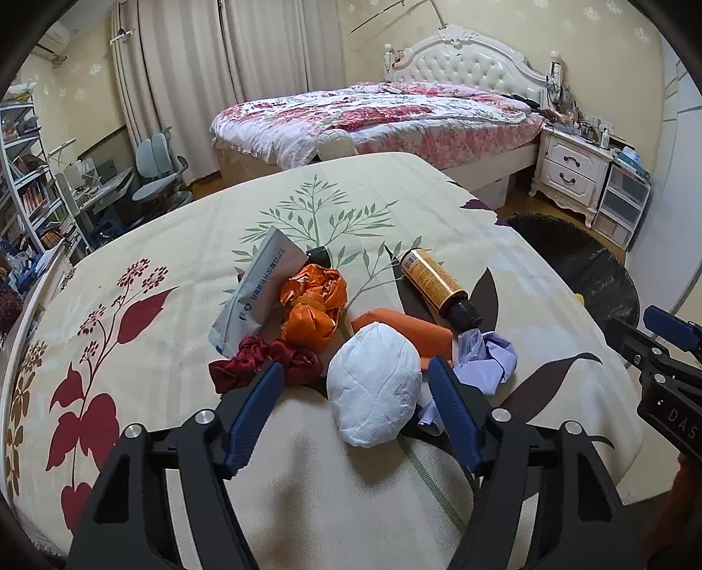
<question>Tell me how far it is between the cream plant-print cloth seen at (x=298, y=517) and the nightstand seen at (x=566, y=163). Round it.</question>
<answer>It's about 81 inches.</answer>
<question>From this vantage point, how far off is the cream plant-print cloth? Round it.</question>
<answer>4 inches or so.</answer>
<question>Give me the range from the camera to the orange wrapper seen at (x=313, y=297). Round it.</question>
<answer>About 6 inches.</answer>
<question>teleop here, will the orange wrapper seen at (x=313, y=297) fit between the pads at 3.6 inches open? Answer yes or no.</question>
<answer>yes</answer>
